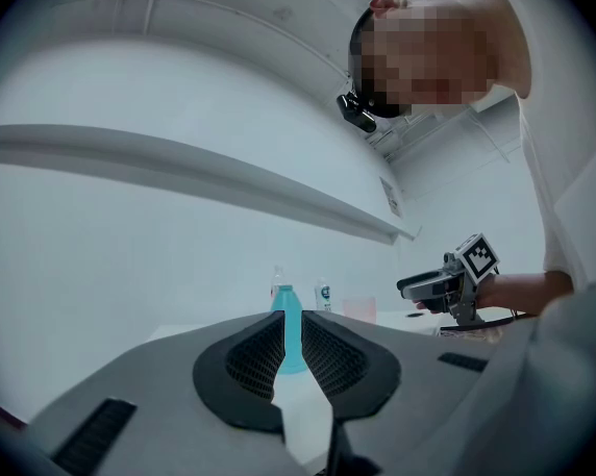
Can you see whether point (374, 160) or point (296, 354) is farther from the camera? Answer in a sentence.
Point (374, 160) is further.
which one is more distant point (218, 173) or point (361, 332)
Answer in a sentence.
Point (218, 173) is deeper.
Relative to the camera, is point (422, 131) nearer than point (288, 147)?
No
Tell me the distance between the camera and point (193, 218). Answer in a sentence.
That's 646 mm.
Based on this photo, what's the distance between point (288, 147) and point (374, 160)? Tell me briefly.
Looks like 1802 mm.
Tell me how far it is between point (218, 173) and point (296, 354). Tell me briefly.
Roughly 868 mm in a straight line.
